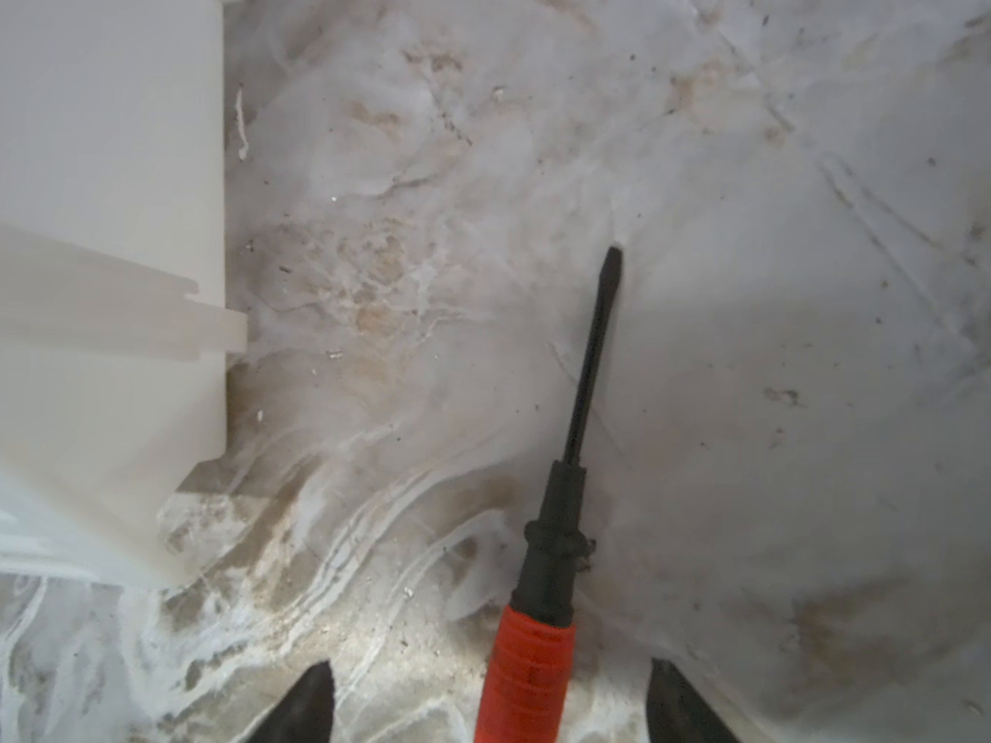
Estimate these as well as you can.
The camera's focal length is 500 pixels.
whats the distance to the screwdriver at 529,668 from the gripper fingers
18 mm
